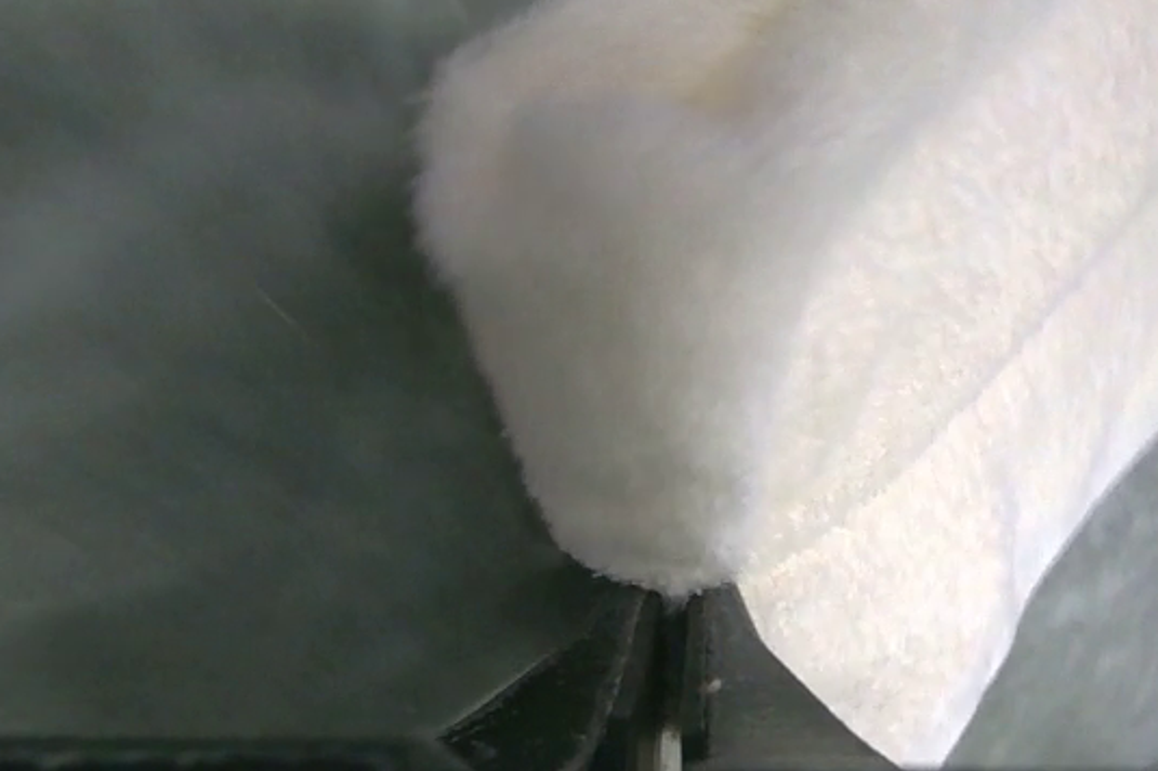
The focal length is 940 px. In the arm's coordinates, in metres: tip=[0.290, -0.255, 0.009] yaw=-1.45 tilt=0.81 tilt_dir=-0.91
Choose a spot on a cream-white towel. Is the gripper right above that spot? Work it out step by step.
Cream-white towel: at (879, 202)
Going straight down, the gripper lands at: (658, 562)
Gap right in the image ≈ 0.039 m
Gap up in the image ≈ 0.054 m
Image right, in the arm's axes = (cos(yaw), sin(yaw)) = (cos(-1.45), sin(-1.45)) = (0.121, -0.993)
Image up, in the arm's axes = (-sin(yaw), cos(yaw)) = (0.993, 0.121)
Move = gap right * image right + gap up * image up = 0.039 * (0.121, -0.993) + 0.054 * (0.993, 0.121) = (0.058, -0.032) m
Goal = tip + move = (0.290, -0.255) + (0.058, -0.032) = (0.348, -0.287) m
Length of the move = sqrt(0.058^2 + (-0.032)^2) = 0.066 m
Lined up (within 0.02 m)? 0.066 >= 0.02, so no
